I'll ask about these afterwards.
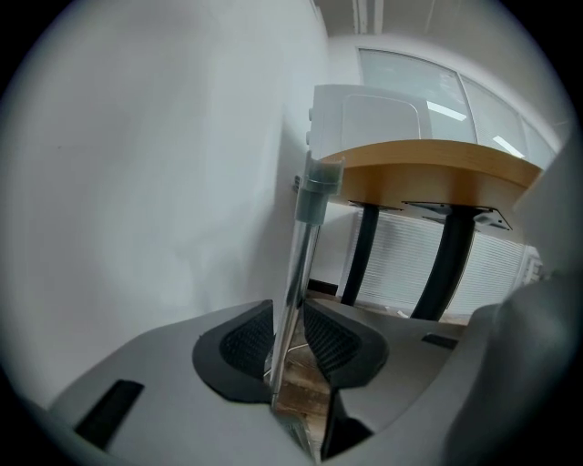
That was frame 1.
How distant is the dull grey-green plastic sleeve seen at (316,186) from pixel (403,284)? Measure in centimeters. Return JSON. {"result_cm": 132.3}
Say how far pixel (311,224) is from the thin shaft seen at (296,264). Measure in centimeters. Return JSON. {"result_cm": 2.8}
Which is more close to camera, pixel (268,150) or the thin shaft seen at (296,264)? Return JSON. {"result": "thin shaft seen at (296,264)"}
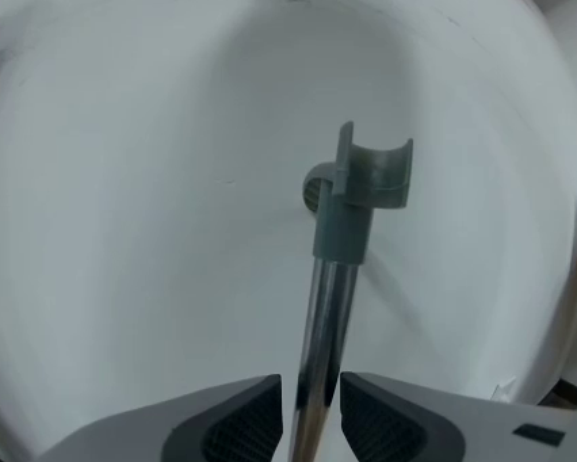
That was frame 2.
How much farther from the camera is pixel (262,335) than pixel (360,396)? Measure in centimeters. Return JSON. {"result_cm": 8.9}
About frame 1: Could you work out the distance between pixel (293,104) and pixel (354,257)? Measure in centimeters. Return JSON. {"result_cm": 64.9}
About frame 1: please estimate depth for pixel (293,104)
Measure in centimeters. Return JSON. {"result_cm": 32.2}
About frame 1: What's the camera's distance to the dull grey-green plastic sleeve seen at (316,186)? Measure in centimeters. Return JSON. {"result_cm": 7.4}
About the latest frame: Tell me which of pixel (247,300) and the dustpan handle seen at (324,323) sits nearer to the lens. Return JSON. {"result": "dustpan handle seen at (324,323)"}
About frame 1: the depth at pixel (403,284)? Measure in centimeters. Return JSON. {"result_cm": 89.9}
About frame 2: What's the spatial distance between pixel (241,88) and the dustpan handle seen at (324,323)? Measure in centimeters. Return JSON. {"result_cm": 18.1}
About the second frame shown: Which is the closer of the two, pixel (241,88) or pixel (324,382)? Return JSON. {"result": "pixel (324,382)"}
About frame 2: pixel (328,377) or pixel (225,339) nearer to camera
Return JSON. {"result": "pixel (328,377)"}
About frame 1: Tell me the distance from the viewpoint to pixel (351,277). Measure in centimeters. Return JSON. {"result_cm": 61.5}
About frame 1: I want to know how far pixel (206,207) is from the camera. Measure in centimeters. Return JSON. {"result_cm": 15.9}
